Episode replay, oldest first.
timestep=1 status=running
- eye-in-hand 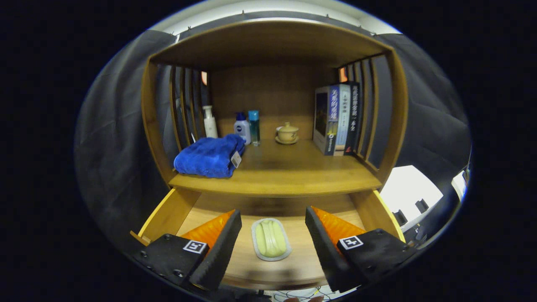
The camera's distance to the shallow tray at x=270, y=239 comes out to 0.26 metres.
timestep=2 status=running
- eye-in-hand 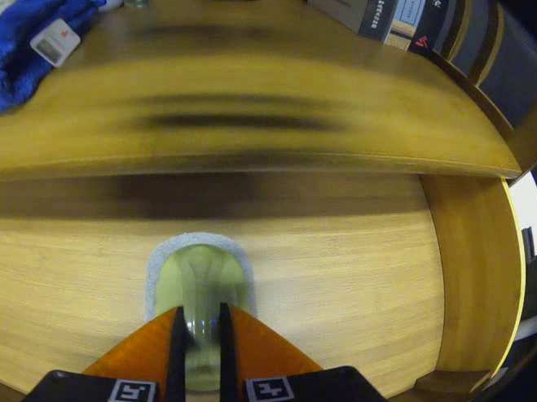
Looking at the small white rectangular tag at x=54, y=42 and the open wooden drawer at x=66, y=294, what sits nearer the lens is the small white rectangular tag.
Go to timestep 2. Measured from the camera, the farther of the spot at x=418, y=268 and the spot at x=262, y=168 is the spot at x=418, y=268.
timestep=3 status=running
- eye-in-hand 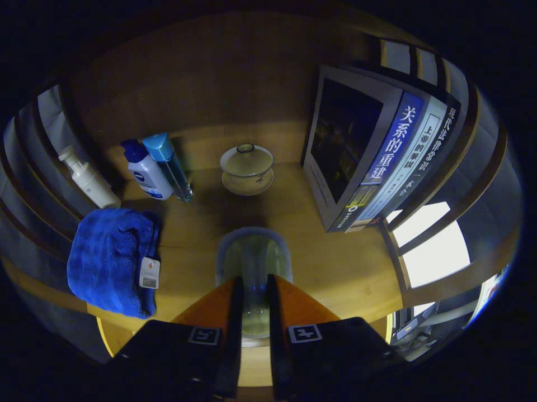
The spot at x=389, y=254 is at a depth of 0.25 metres.
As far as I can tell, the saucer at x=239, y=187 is 0.30 metres from the camera.
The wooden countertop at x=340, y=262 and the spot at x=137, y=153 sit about 0.36 metres from each other.
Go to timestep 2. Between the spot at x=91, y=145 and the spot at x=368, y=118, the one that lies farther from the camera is the spot at x=368, y=118.
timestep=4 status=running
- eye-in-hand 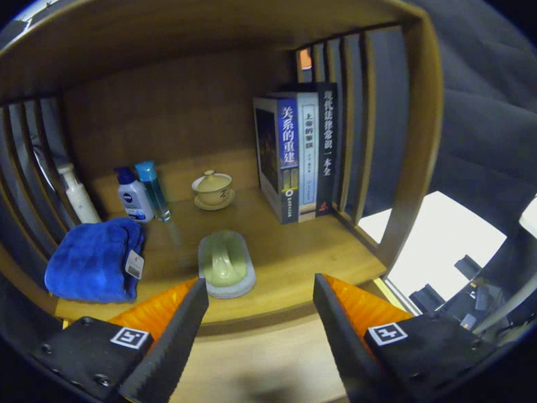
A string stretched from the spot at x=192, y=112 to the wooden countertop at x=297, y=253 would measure 0.39 metres.
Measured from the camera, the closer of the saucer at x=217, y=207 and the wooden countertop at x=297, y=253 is the wooden countertop.
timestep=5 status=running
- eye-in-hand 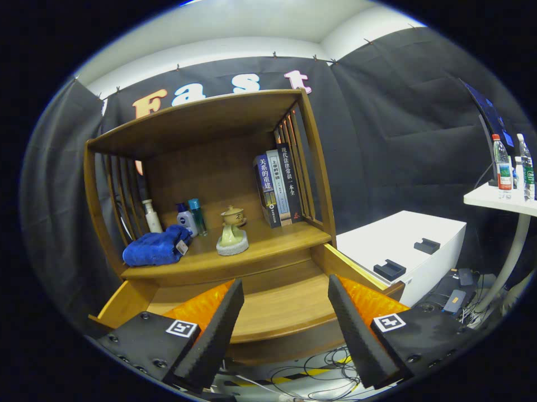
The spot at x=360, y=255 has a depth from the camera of 0.49 metres.
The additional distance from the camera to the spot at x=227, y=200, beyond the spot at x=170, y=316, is 0.64 metres.
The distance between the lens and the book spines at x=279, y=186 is 0.55 metres.
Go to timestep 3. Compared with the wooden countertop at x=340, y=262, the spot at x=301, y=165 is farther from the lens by 0.14 metres.
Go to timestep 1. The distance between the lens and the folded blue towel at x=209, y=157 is 0.31 metres.
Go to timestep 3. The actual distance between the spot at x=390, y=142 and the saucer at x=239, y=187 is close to 0.23 metres.
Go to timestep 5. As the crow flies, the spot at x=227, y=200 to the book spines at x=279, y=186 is 0.27 metres.
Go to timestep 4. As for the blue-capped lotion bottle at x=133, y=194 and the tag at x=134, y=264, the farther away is the blue-capped lotion bottle.
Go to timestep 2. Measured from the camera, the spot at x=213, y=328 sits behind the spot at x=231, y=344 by 0.03 metres.
